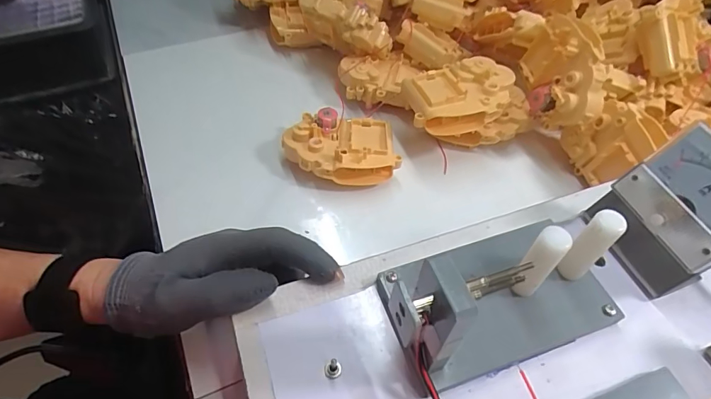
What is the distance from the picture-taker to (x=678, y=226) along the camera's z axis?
0.773 feet

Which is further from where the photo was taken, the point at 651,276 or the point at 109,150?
the point at 109,150

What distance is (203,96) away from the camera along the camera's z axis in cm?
54.6

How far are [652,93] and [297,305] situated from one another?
360mm

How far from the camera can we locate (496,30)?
1.400 ft

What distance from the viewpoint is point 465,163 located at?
41.5 centimetres

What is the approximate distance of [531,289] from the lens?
233 mm

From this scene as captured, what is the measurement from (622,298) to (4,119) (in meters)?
0.659

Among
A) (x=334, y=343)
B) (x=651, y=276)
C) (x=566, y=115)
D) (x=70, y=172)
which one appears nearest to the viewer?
(x=334, y=343)

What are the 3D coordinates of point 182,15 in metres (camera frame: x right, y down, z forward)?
(-0.224, -0.239, 0.551)

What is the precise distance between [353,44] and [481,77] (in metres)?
0.136

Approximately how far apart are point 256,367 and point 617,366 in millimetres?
192

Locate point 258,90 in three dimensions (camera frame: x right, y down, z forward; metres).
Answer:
(-0.120, -0.136, 0.529)

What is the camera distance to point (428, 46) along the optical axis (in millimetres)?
421

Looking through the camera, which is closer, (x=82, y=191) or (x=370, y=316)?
(x=370, y=316)

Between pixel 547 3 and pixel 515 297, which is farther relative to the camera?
pixel 547 3

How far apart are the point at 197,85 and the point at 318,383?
43.4 cm

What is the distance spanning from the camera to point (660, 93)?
378mm

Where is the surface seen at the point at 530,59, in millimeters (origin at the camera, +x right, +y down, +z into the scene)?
(166, -133, 404)

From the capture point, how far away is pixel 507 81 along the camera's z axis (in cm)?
38.1

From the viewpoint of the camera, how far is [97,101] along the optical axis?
0.550 m

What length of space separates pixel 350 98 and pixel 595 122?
22.4cm

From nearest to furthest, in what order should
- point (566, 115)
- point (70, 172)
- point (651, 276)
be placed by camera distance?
point (651, 276) → point (566, 115) → point (70, 172)
